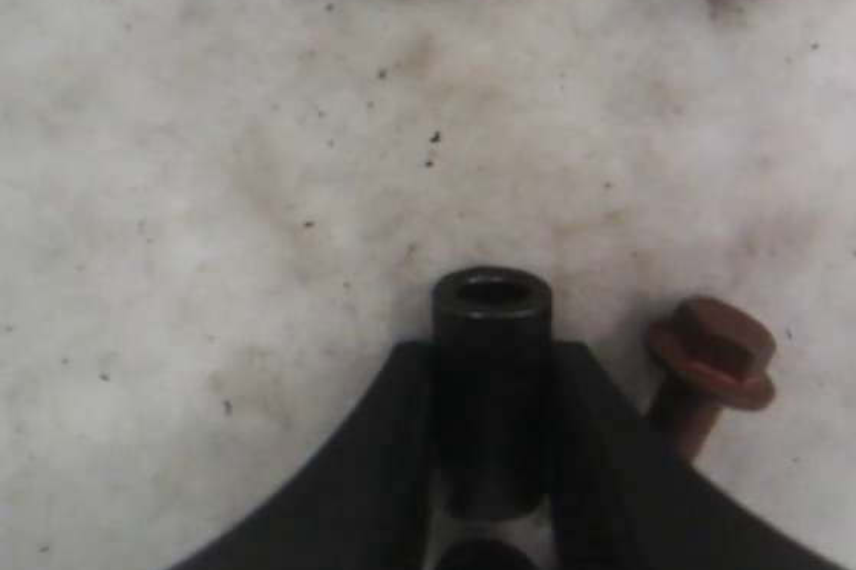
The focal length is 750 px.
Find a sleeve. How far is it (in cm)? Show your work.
Pixel: (490, 431)
Edge pixels: (489, 518), (493, 267)
Apparent span = √((493 − 489)² + (518 − 267)²) = 251 px
Physical span ≈ 3.6 cm
Distance from the camera = focal length × physical span / apparent span = 750 × 3.6 / 251 = 10.8 cm
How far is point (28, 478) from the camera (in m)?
0.115
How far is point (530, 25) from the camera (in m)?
0.108
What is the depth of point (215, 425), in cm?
11.7
